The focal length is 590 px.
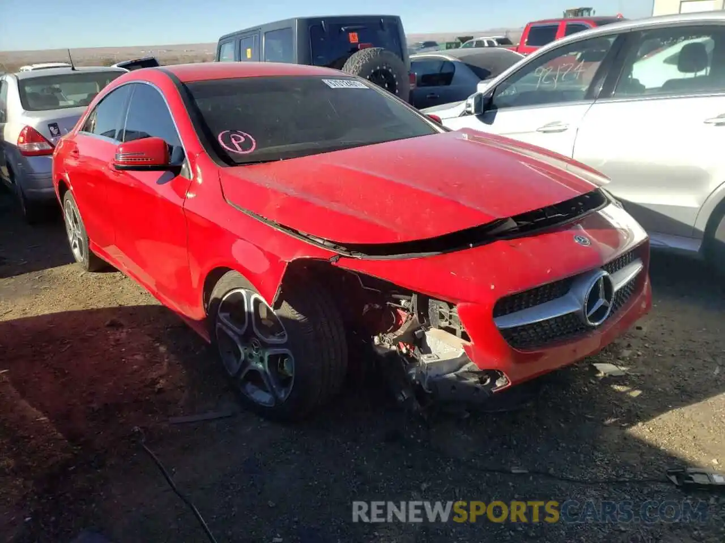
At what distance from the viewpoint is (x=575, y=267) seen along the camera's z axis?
2324mm

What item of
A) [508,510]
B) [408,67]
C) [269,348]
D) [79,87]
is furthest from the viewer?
[408,67]

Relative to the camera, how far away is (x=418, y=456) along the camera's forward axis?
2605mm

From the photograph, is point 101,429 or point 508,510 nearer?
point 508,510

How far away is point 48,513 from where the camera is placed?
238 centimetres

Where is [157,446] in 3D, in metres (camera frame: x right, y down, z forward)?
(-0.96, 0.82, 2.77)

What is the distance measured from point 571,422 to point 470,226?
114 centimetres

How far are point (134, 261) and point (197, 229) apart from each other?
3.66 ft

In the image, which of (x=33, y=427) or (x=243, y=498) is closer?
(x=243, y=498)

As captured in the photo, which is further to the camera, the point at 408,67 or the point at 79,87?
the point at 408,67

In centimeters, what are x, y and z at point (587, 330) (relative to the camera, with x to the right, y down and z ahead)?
(92, 24, 244)

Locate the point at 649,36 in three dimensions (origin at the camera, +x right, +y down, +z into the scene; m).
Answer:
(1.99, -1.63, 4.11)

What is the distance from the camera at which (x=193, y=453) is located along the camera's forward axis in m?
2.71

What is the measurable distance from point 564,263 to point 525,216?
27cm

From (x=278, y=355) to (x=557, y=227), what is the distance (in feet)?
4.48

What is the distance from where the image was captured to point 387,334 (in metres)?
2.53

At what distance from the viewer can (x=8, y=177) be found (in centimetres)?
707

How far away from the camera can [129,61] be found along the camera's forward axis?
15.7 m

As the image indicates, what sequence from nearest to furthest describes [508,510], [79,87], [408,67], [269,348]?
[508,510], [269,348], [79,87], [408,67]

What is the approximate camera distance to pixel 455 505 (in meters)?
2.33

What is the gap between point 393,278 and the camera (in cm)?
223

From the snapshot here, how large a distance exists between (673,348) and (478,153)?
1.59 m

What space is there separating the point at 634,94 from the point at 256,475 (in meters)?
3.48
